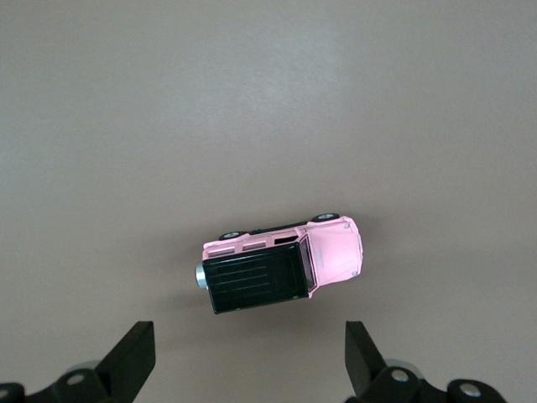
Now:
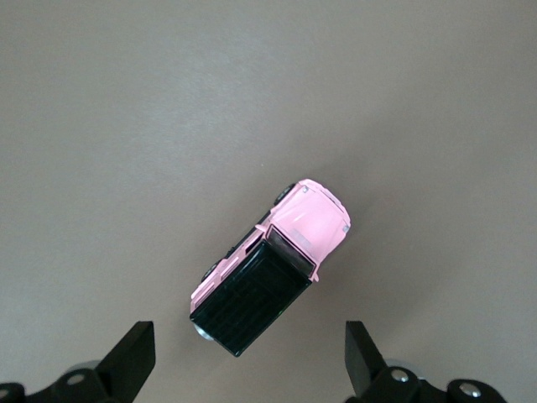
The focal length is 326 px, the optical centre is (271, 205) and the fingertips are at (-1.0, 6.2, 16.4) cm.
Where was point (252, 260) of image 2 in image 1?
[277, 252]
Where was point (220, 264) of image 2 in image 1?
[244, 235]
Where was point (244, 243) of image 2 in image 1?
[275, 233]
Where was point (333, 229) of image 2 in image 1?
[345, 268]
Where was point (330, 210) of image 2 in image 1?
[353, 252]
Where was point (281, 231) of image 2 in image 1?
[310, 244]
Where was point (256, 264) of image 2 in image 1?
[279, 256]
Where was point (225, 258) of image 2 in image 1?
[248, 233]
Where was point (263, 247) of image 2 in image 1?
[292, 248]
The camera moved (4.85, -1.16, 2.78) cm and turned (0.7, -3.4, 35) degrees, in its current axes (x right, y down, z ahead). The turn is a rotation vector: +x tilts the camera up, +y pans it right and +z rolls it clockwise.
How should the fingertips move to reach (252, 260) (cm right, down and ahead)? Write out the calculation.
Same point in image 1: (277, 252)
Lens distortion: small
Corrected for the turn = (277, 252) rotated by (-0.7, 3.4, -35) degrees = (323, 238)
Disparity in x = 323 - 252 = 71 px
Pixels from centre = 323 - 271 = 52 px
Depth = (focal length * move right - pixels from centre * move ahead) / disparity = (326 * 4.85 - 52 * 2.78) / 71 = (1581.1 - 144.56) / 71 = 1436.54 / 71 = 20.2 cm
Right of the camera = (x - centre x) * depth / focal length = (252 - 271) * 20.2 / 326 = -1.2 cm
Down from the camera = (y - centre y) * depth / focal length = (260 - 205) * 20.2 / 326 = 3.4 cm
From the fingertips = (right, down, depth) - fingertips = (-1.2, 3.4, 20.2) - (-1.0, 6.2, 16.4) = (-0.2, -2.8, 3.8) cm
Is that point where the fingertips would close? no
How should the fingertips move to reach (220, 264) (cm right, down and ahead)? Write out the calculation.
Same point in image 1: (244, 235)
Lens distortion: small
Corrected for the turn = (244, 235) rotated by (-0.7, 3.4, -35) degrees = (285, 243)
Disparity in x = 285 - 220 = 65 px
Pixels from centre = 285 - 271 = 14 px
Depth = (focal length * move right - pixels from centre * move ahead) / disparity = (326 * 4.85 - 14 * 2.78) / 65 = (1581.1 - 38.92) / 65 = 1542.18 / 65 = 23.7 cm
Right of the camera = (x - centre x) * depth / focal length = (220 - 271) * 23.7 / 326 = -3.7 cm
Down from the camera = (y - centre y) * depth / focal length = (264 - 205) * 23.7 / 326 = 4.3 cm
From the fingertips = (right, down, depth) - fingertips = (-3.7, 4.3, 23.7) - (-1.0, 6.2, 16.4) = (-2.7, -1.9, 7.3) cm
Is that point where the fingertips would close? no
